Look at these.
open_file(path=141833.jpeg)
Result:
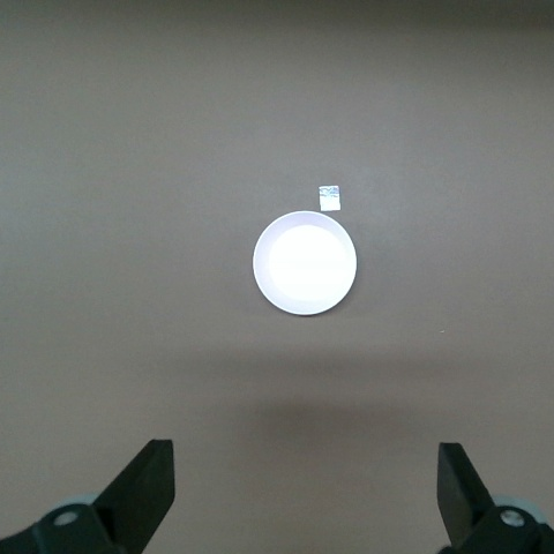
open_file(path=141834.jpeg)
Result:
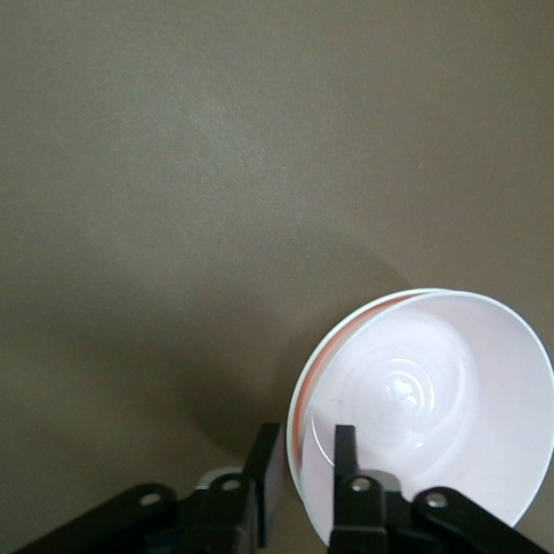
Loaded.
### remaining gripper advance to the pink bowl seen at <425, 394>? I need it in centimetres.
5

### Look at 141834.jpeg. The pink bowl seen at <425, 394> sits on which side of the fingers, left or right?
right

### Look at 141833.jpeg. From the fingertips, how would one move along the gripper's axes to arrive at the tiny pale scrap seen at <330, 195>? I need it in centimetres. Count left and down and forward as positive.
0, -13, 40

